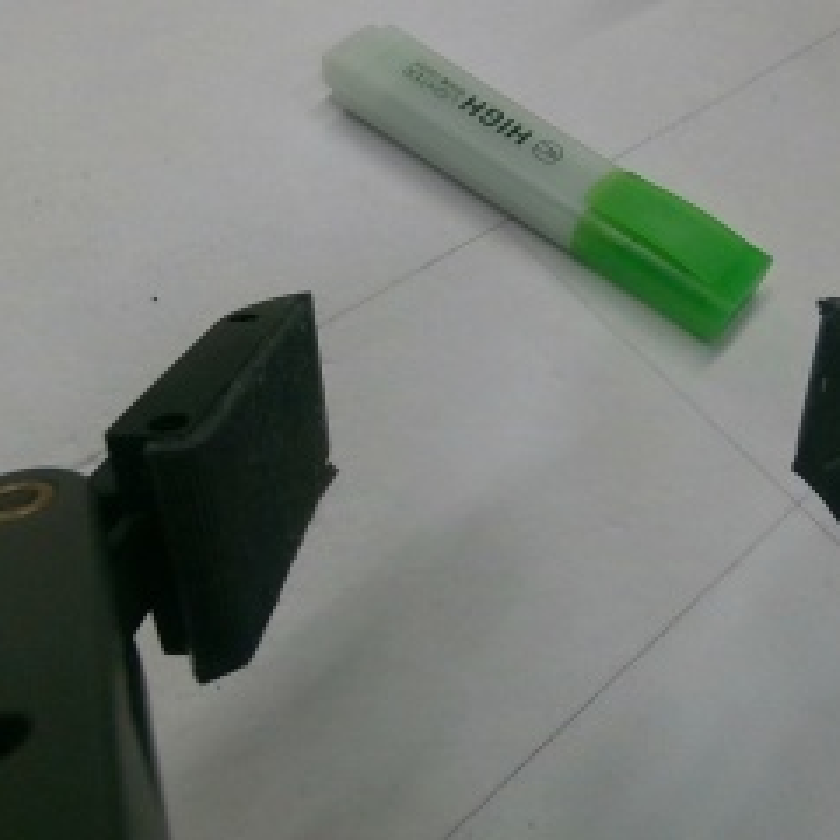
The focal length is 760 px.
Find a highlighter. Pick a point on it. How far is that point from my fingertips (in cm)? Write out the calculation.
Where the fingertips would meet: at (548, 387), depth ≈ 10.8 cm
Highlighter: at (544, 173), depth ≈ 17.2 cm
Ahead = object depth − fingertip depth = 17.2 − 10.8 = 6.4 cm
Right of the fingertips ≈ 0.2 cm
Down from the fingertips ≈ -5.1 cm
Total distance = √(ahead² + right² + down²) = √(6.4² + 0.2² + (-5.1)²) = 8.2 cm
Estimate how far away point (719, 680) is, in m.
0.132
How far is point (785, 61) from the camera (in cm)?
22.2
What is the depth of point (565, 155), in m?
0.174
